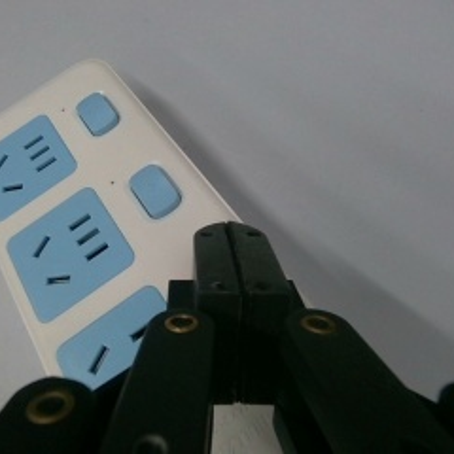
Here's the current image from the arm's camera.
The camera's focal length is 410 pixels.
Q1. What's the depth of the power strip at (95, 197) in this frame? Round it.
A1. Around 5 inches.

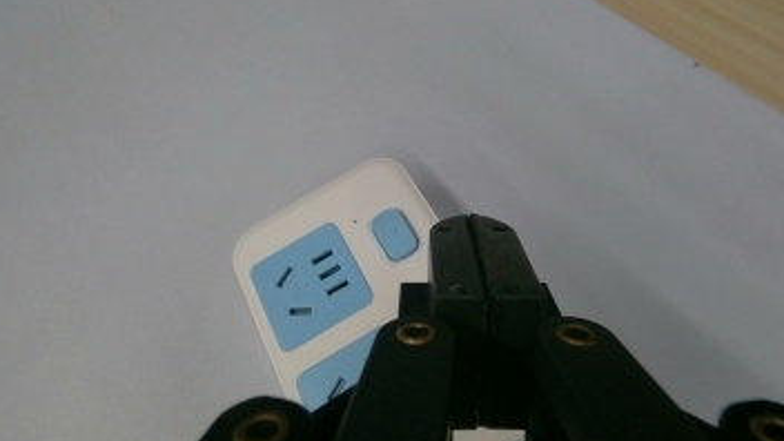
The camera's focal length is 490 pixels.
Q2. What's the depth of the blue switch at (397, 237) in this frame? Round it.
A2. Around 6 inches.

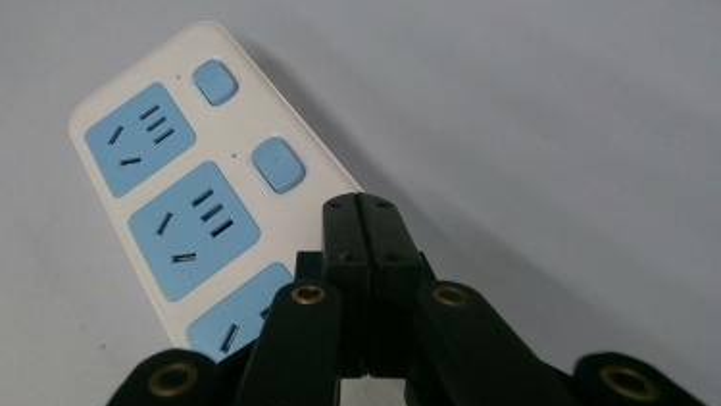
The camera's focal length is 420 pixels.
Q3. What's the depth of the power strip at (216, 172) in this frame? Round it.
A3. Around 5 inches.

